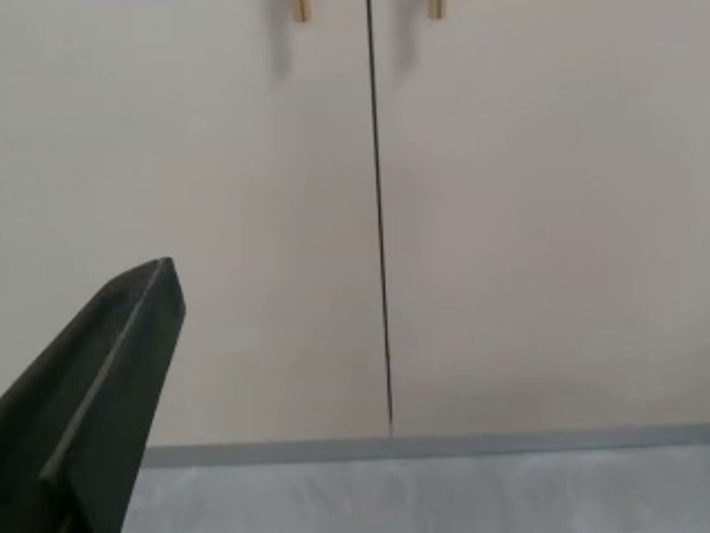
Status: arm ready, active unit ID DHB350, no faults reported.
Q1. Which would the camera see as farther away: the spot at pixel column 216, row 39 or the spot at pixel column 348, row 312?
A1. My answer is the spot at pixel column 348, row 312.

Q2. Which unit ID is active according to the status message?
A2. The active unit ID is DHB350.

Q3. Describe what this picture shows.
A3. A dark gripper finger points up in front of two pale cabinet doors with small gold-coloured handles, above a grey surface.

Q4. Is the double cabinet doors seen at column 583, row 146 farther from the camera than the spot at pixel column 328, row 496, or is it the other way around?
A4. The spot at pixel column 328, row 496 is farther.

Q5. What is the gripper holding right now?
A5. Nothing that can be seen.

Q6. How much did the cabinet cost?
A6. The photo can't show what the cabinet cost, so I can't tell.

